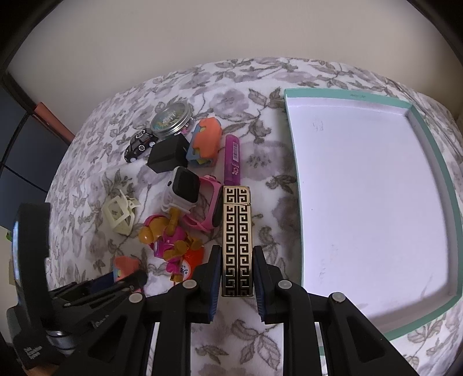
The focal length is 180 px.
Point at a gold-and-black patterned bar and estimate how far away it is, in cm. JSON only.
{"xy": [237, 248], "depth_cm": 11.1}
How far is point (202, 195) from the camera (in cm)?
20.3
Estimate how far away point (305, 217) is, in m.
0.162
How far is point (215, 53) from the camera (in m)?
0.318
